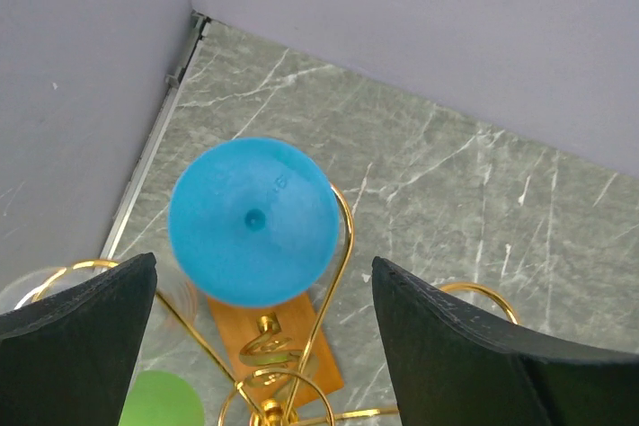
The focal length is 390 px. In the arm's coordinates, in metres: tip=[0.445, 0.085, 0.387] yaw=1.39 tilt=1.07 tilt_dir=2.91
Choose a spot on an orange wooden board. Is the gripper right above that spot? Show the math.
Orange wooden board: pixel (235, 319)
Spot straight below the gripper: (260, 266)
Gap right in the image ≈ -0.017 m
Gap up in the image ≈ -0.046 m
Image right, in the arm's axes = (cos(yaw), sin(yaw)) = (cos(1.39), sin(1.39)) = (0.180, 0.984)
Image up, in the arm's axes = (-sin(yaw), cos(yaw)) = (-0.984, 0.180)
Move = gap right × image right + gap up × image up = -0.017 × (0.180, 0.984) + (-0.046) × (-0.984, 0.180) = (0.042, -0.025) m
New position = tip + move = (0.445, 0.085) + (0.042, -0.025) = (0.487, 0.060) m
Length of the move = √(0.042² + (-0.025)²) = 0.049 m
Lined up (within 0.02 m)? 0.049 ≥ 0.02, so no
